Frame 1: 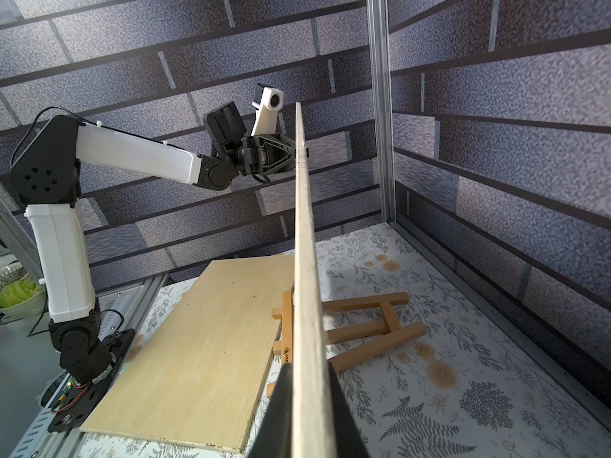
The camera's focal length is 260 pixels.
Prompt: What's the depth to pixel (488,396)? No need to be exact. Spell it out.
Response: thirty-five centimetres

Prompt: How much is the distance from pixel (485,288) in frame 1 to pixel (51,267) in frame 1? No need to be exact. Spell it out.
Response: seventy-eight centimetres

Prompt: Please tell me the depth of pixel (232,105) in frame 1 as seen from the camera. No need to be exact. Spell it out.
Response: fifty centimetres

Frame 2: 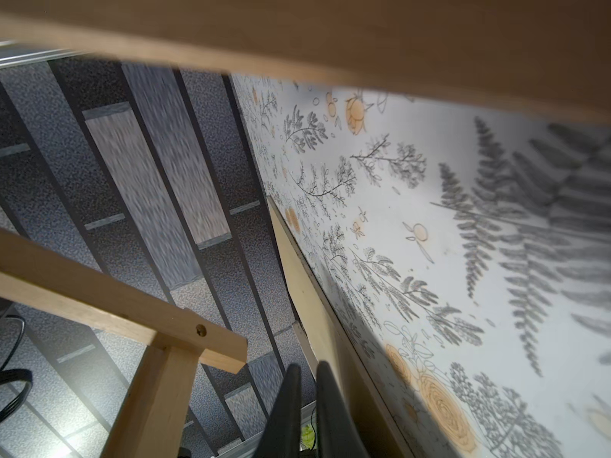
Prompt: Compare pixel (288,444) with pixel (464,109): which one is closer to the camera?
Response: pixel (288,444)

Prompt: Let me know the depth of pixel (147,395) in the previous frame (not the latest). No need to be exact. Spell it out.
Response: forty-five centimetres

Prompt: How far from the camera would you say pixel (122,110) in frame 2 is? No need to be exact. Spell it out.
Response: forty-eight centimetres

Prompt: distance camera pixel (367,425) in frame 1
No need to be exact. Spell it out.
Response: thirty-five centimetres

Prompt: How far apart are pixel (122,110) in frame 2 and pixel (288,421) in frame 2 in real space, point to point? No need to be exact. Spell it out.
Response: fifty-nine centimetres

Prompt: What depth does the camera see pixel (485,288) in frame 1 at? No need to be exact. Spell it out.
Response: fifty-one centimetres

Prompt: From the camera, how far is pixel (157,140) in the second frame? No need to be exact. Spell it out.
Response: fifty-one centimetres

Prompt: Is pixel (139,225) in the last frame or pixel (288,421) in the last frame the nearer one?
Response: pixel (288,421) in the last frame

